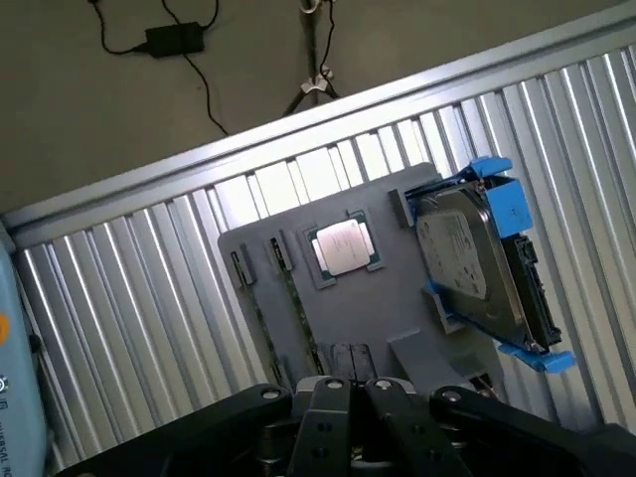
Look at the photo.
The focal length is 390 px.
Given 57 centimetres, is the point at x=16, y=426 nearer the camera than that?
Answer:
Yes
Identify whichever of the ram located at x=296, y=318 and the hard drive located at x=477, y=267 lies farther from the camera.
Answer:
Looks like the ram.
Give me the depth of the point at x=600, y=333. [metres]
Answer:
Somewhere near 0.365 metres.
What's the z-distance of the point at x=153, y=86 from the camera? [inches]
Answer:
Roughly 47.6 inches.
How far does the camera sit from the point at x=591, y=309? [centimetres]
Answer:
That's 36.4 centimetres.
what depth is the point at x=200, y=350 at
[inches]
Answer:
14.5 inches, roughly.
